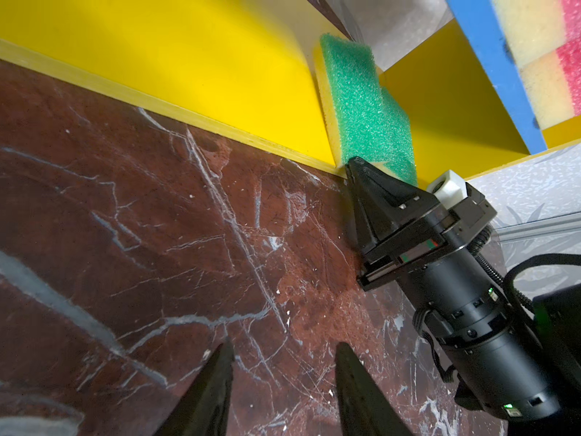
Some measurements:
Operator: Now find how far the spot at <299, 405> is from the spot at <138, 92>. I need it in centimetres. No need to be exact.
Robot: It comes to 20 cm.
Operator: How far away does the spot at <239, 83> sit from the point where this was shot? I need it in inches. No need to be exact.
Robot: About 7 in from the camera.
